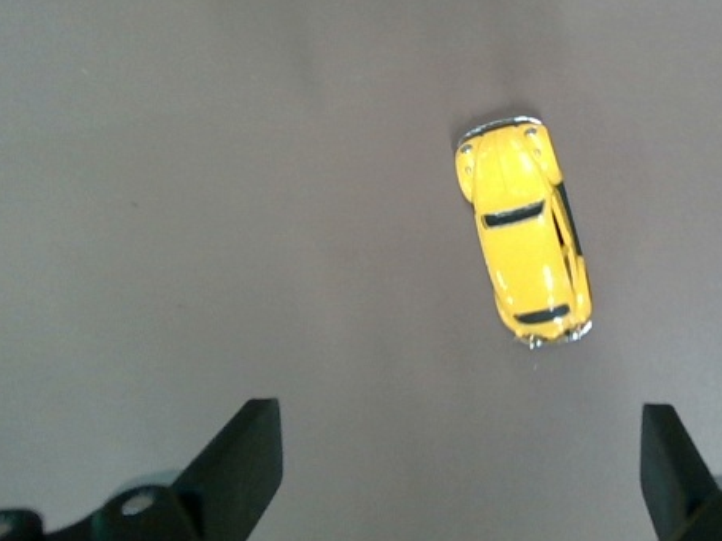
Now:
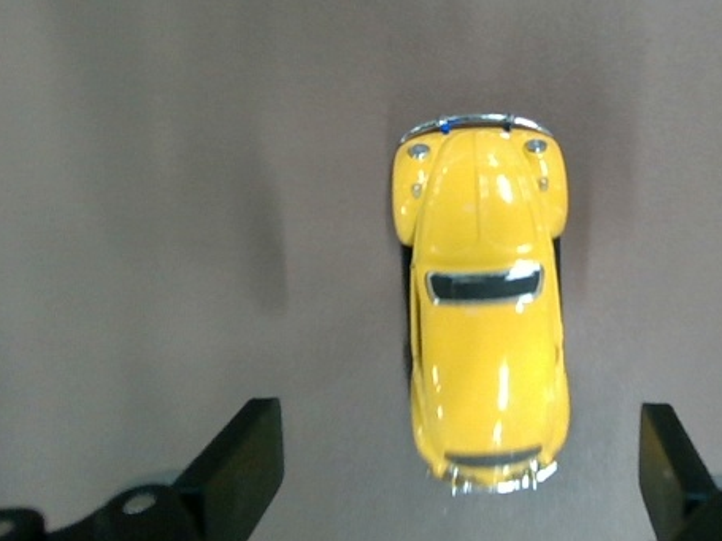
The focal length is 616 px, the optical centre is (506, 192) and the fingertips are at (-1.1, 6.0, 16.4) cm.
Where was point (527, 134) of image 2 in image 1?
[526, 125]
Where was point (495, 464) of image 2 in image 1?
[546, 318]
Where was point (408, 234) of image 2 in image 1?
[470, 196]
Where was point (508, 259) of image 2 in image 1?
[525, 199]
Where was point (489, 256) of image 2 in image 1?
[514, 199]
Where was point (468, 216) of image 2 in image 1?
[498, 178]
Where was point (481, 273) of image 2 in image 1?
[511, 210]
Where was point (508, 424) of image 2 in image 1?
[545, 292]
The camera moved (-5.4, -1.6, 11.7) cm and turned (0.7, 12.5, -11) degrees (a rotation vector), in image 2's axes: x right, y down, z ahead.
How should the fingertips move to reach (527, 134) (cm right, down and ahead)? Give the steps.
Same point in image 1: (526, 125)
Lens distortion: small
Corrected for the turn = (526, 125) rotated by (-0.7, -12.5, 11) degrees = (403, 124)
Disparity in x = 403 - 527 = -124 px
Pixels from centre = 403 - 506 = -103 px
Depth = (focal length * move right - pixels from centre * move ahead) / disparity = (616 * (-5.4) - (-103) * 11.7) / (-124) = (-3326.4 - (-1205.1)) / (-124) = -2121.3 / (-124) = 17.1 cm
Right of the camera = (x - centre x) * depth / focal length = (527 - 506) * 17.1 / 616 = 0.6 cm
Down from the camera = (y - centre y) * depth / focal length = (134 - 192) * 17.1 / 616 = -1.6 cm
From the fingertips = (right, down, depth) - fingertips = (0.6, -1.6, 17.1) - (-1.1, 6.0, 16.4) = (1.7, -7.6, 0.7) cm
Between the fingers? no
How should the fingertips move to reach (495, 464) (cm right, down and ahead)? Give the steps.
Same point in image 1: (546, 318)
Lens distortion: small
Corrected for the turn = (546, 318) rotated by (-0.7, -12.5, 11) degrees = (385, 320)
Disparity in y = 320 - 464 = -144 px
Pixels from centre = 320 - 192 = 128 px
Depth = (focal length * move down - pixels from centre * move ahead) / disparity = (616 * (-1.6) - 128 * 11.7) / (-144) = (-985.6 - 1497.6) / (-144) = -2483.2 / (-144) = 17.2 cm
Right of the camera = (x - centre x) * depth / focal length = (495 - 506) * 17.2 / 616 = -0.3 cm
Down from the camera = (y - centre y) * depth / focal length = (464 - 192) * 17.2 / 616 = 7.6 cm
From the fingertips = (right, down, depth) - fingertips = (-0.3, 7.6, 17.2) - (-1.1, 6.0, 16.4) = (0.8, 1.6, 0.8) cm
Between the fingers? no
